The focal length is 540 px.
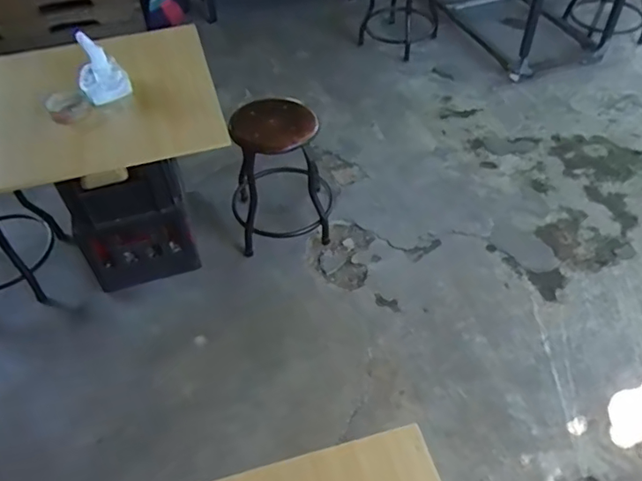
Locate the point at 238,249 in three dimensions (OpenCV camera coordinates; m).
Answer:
(-0.243, 0.027, 1.582)

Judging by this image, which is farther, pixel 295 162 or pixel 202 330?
pixel 295 162

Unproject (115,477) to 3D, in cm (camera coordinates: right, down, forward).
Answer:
(-46.0, 53.4, 120.6)

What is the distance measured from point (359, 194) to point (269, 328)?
1.654 ft

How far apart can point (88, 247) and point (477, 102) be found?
4.930 ft

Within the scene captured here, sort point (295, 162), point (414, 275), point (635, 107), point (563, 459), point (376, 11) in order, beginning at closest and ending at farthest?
point (563, 459), point (414, 275), point (295, 162), point (635, 107), point (376, 11)

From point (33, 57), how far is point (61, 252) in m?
0.536

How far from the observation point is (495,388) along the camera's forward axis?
133.2cm

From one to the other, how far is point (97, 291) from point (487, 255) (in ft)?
3.700

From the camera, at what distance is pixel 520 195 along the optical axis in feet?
5.782

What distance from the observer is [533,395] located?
1.321 metres

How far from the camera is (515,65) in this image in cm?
212.2

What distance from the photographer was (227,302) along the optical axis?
153.0cm

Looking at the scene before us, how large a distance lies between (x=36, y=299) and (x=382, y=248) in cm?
99.6

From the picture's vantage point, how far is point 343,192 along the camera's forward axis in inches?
68.97

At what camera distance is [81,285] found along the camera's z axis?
4.955 feet

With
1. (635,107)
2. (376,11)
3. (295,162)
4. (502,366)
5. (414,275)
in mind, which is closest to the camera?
(502,366)

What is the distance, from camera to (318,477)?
28.21 inches

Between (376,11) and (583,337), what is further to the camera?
(376,11)

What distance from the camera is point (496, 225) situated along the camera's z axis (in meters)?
1.668

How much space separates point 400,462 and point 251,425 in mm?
597

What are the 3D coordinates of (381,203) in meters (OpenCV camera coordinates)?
(0.185, -0.112, 1.644)

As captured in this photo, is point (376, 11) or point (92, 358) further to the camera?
point (376, 11)
